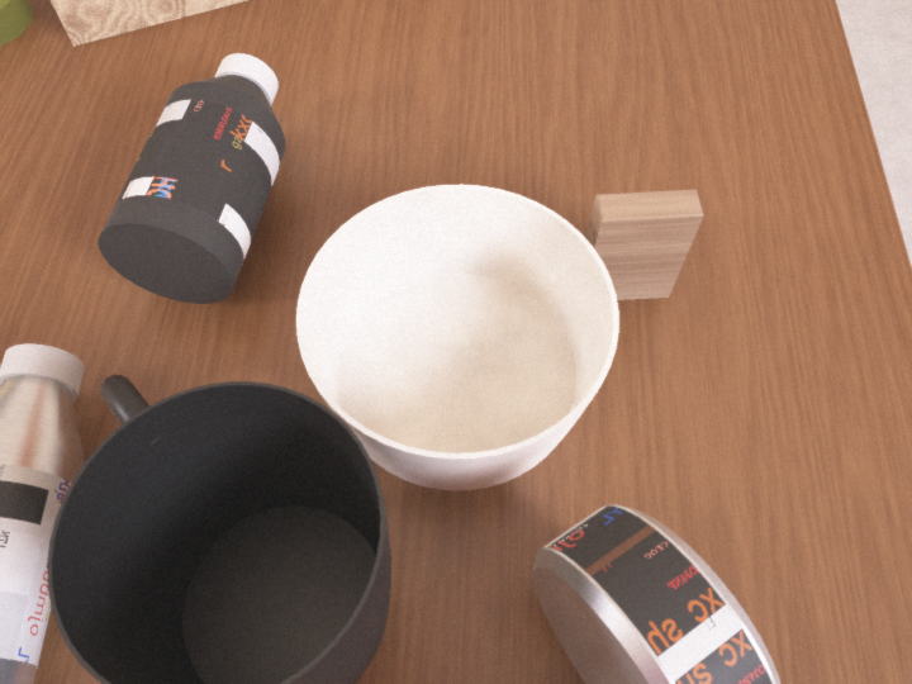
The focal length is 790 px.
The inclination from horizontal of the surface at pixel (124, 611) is 87°.
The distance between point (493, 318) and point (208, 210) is 5.2 in.
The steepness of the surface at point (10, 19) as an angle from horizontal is 90°.
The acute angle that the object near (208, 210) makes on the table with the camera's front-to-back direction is 10°.
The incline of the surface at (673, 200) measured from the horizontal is 0°.
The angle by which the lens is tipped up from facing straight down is 30°.
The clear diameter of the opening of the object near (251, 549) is 3.4 in.
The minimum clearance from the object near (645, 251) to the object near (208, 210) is 5.9 in.
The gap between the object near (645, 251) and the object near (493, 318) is 0.3 in.
